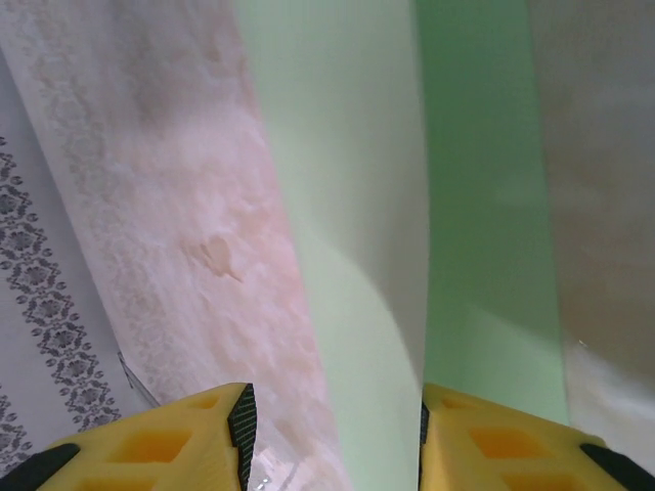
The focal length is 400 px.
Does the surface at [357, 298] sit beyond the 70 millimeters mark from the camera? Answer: Yes
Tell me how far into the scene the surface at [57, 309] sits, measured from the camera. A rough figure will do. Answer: 663 millimeters
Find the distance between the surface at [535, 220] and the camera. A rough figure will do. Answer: 90 millimeters
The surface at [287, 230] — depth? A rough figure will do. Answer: 168 millimeters
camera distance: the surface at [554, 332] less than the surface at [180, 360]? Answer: Yes
